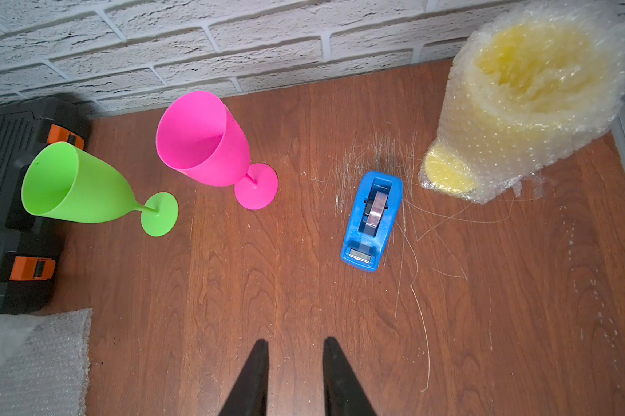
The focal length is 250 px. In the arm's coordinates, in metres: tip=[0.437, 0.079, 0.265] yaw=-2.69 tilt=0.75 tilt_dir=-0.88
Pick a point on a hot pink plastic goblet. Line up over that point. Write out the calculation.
Hot pink plastic goblet: at (201, 140)
Spot straight below the gripper: (338, 304)
Offset right in the picture ≈ -0.152 m
Offset up in the picture ≈ 0.181 m
Picture right, in the arm's axes = (cos(yaw), sin(yaw)) = (cos(-2.69), sin(-2.69)) = (-0.900, -0.436)
Picture up, in the arm's axes = (-sin(yaw), cos(yaw)) = (0.436, -0.900)
Move = offset right × picture right + offset up × picture up = -0.152 × (-0.900, -0.436) + 0.181 × (0.436, -0.900) = (0.216, -0.097) m
Target = tip + move = (0.437, 0.079) + (0.216, -0.097) = (0.653, -0.018) m
Distance to move = √(0.216² + (-0.097)²) = 0.237 m
Lined up before moving (within 0.02 m)? 0.237 ≥ 0.02, so no
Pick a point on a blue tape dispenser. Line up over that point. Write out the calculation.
Blue tape dispenser: at (380, 190)
Spot straight below the gripper: (338, 304)
Offset right in the picture ≈ 0.060 m
Offset up in the picture ≈ 0.135 m
Picture right, in the arm's axes = (cos(yaw), sin(yaw)) = (cos(-2.69), sin(-2.69)) = (-0.900, -0.436)
Picture up, in the arm's axes = (-sin(yaw), cos(yaw)) = (0.436, -0.900)
Move = offset right × picture right + offset up × picture up = 0.060 × (-0.900, -0.436) + 0.135 × (0.436, -0.900) = (0.005, -0.148) m
Target = tip + move = (0.437, 0.079) + (0.005, -0.148) = (0.442, -0.069) m
Distance to move = √(0.005² + (-0.148)²) = 0.148 m
Lined up before moving (within 0.02 m)? 0.148 ≥ 0.02, so no
